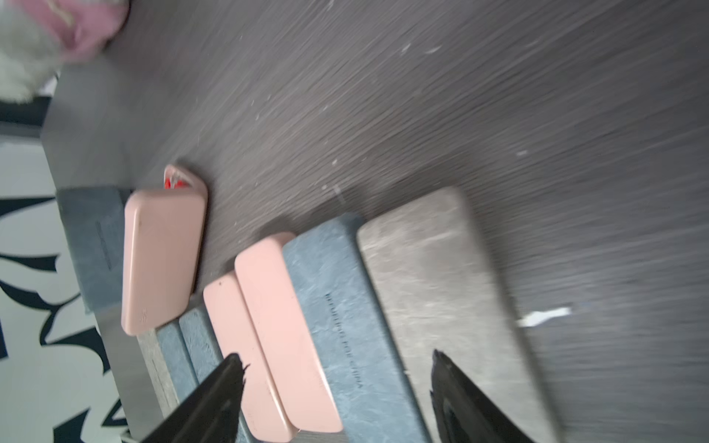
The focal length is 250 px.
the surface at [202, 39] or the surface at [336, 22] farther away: the surface at [202, 39]
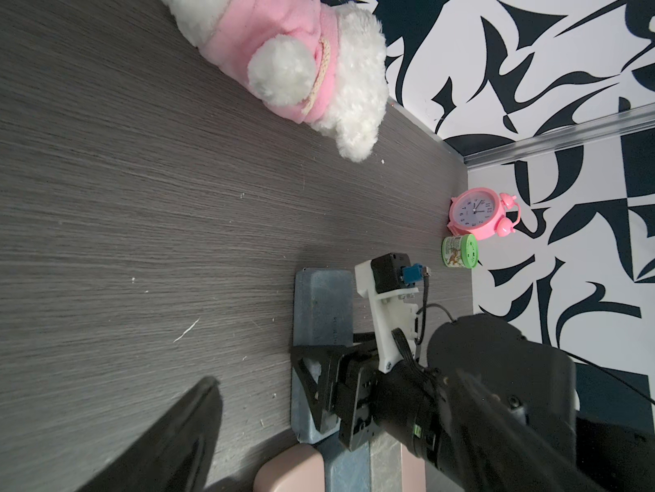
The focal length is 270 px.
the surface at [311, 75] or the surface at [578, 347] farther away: the surface at [578, 347]
